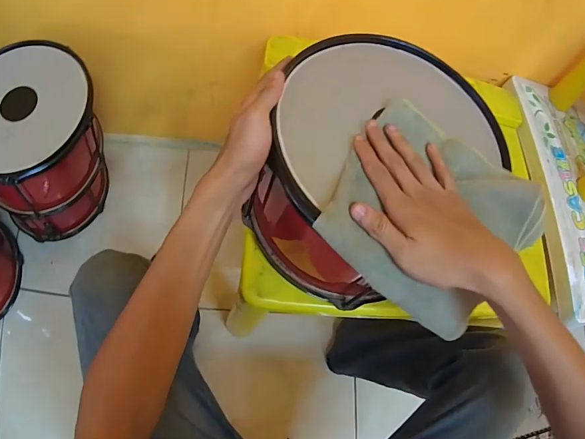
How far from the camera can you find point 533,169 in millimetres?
657

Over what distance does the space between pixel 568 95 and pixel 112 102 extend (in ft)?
3.304

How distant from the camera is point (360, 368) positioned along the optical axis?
718 mm

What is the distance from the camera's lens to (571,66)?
2.231 ft

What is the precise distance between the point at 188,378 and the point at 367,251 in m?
0.222

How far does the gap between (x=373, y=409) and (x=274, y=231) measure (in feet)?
1.846

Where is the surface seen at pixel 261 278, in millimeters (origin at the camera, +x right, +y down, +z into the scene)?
(-37, 71, 491)

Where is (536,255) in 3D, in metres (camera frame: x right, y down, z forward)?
(0.408, 0.065, 0.599)

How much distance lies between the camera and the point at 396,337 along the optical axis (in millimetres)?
615

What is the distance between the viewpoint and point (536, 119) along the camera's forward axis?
67.7 cm

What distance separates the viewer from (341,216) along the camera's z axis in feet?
1.063

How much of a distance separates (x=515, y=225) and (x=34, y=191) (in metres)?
0.754

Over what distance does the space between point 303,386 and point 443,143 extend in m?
0.639

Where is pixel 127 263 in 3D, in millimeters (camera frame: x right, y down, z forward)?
(-160, 43, 374)

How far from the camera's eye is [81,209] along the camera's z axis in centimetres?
80.3

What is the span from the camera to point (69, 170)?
0.681 metres

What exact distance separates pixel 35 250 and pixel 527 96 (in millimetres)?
1101

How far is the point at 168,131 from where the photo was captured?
92.9cm
